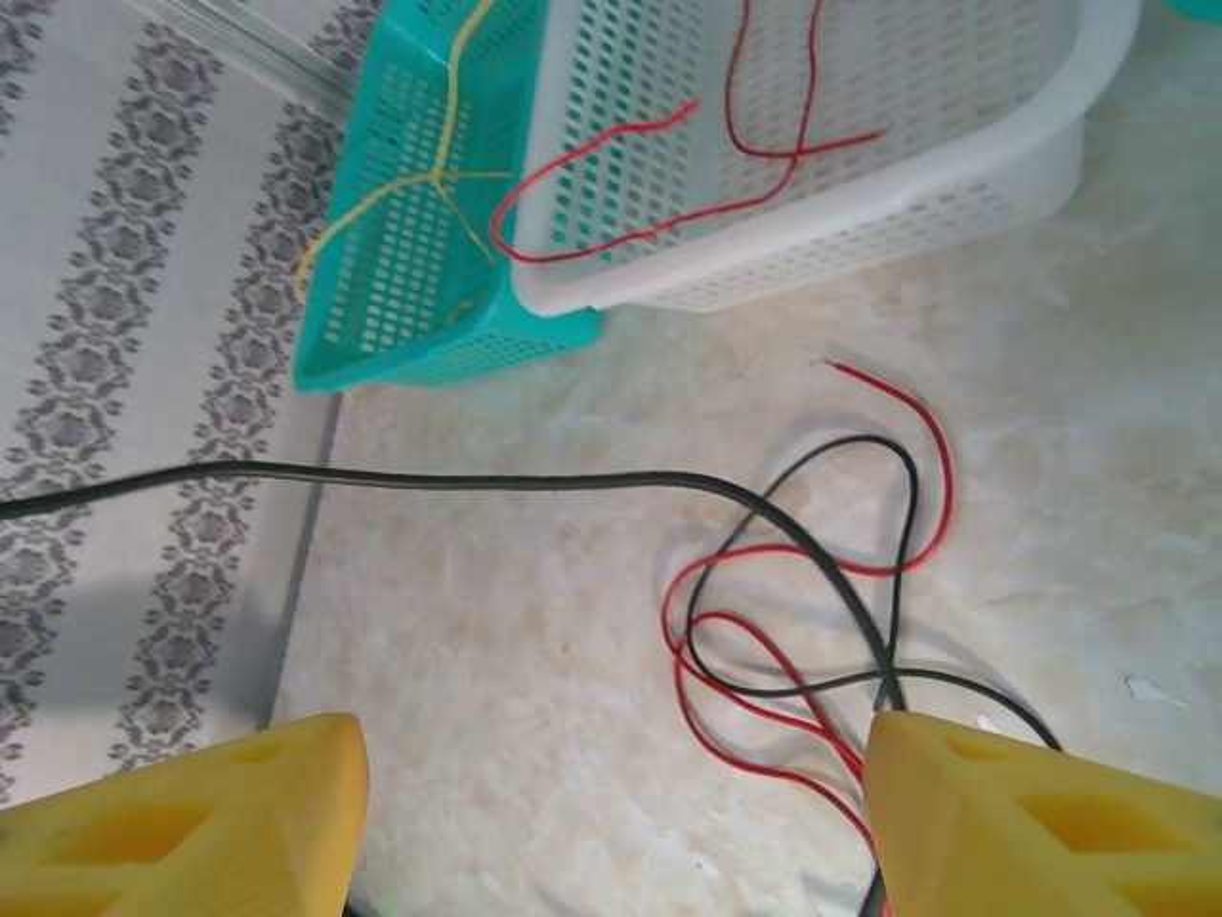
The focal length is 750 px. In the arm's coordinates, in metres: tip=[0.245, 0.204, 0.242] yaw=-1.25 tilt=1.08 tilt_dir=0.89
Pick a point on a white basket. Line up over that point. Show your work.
White basket: at (982, 86)
Where the gripper would land: (1111, 760)
Error right in the picture ≈ 0.015 m, after correcting for the viewing angle (in raw pixels, the point is left of the landing spot)
Error up in the picture ≈ 0.274 m
Picture right, in the arm's axes = (cos(yaw), sin(yaw)) = (cos(-1.25), sin(-1.25)) = (0.315, -0.949)
Picture up, in the arm's axes = (-sin(yaw), cos(yaw)) = (0.949, 0.315)
Move = error right · picture right + error up · picture up = 0.015 · (0.315, -0.949) + 0.274 · (0.949, 0.315) = (0.265, 0.072) m
New position = tip + move = (0.245, 0.204) + (0.265, 0.072) = (0.510, 0.276) m
Length of the move = √(0.265² + 0.072²) = 0.275 m
Already lined up (within 0.02 m)? 0.275 ≥ 0.02, so no
